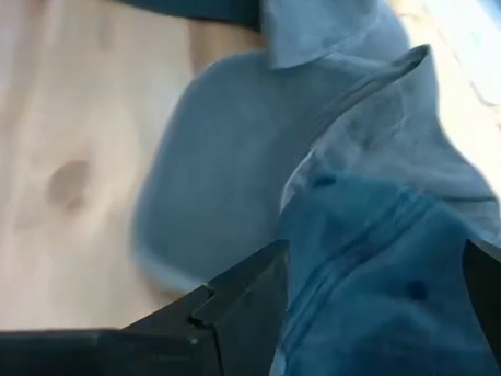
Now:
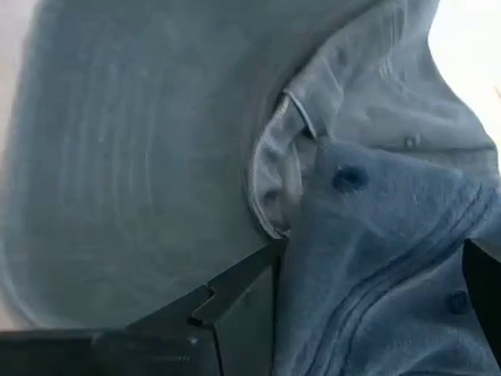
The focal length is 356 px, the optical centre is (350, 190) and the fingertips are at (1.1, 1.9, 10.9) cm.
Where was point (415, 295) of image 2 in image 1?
[383, 274]
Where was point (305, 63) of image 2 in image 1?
[326, 128]
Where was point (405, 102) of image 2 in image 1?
[415, 161]
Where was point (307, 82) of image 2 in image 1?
[327, 141]
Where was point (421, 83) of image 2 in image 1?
[433, 149]
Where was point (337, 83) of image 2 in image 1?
[352, 143]
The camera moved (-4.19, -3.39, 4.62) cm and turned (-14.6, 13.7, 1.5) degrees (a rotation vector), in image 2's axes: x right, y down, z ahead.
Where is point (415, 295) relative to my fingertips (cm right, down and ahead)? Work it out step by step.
Match in image 1: (383, 274)
Lens distortion: small
Without the rotation = (383, 274) rotated by (14.6, -13.7, -1.5) degrees = (298, 182)
Parallax in x = 298 - 415 = -117 px
Pixels from centre = 298 - 350 = -52 px
Depth = (focal length * move right - pixels from centre * move ahead) / parallax = (356 * (-4.19) - (-52) * 4.62) / (-117) = (-1491.64 - (-240.24)) / (-117) = -1251.4 / (-117) = 10.7 cm
Right of the camera = (x - centre x) * depth / focal length = (415 - 350) * 10.7 / 356 = 2.0 cm
Down from the camera = (y - centre y) * depth / focal length = (295 - 190) * 10.7 / 356 = 3.2 cm
From the fingertips = (right, down, depth) - fingertips = (2.0, 3.2, 10.7) - (1.1, 1.9, 10.9) = (0.9, 1.3, -0.2) cm
Between the fingers? maybe
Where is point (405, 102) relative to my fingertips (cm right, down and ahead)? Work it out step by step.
Match in image 1: (415, 161)
Lens distortion: small
Without the rotation = (415, 161) rotated by (14.6, -13.7, -1.5) degrees = (328, 66)
Parallax in x = 328 - 405 = -77 px
Pixels from centre = 328 - 350 = -22 px
Depth = (focal length * move right - pixels from centre * move ahead) / parallax = (356 * (-4.19) - (-22) * 4.62) / (-77) = (-1491.64 - (-101.64)) / (-77) = -1390 / (-77) = 18.1 cm
Right of the camera = (x - centre x) * depth / focal length = (405 - 350) * 18.1 / 356 = 2.8 cm
Down from the camera = (y - centre y) * depth / focal length = (102 - 190) * 18.1 / 356 = -4.5 cm
From the fingertips = (right, down, depth) - fingertips = (2.8, -4.5, 18.1) - (1.1, 1.9, 10.9) = (1.7, -6.4, 7.2) cm
Between the fingers? no
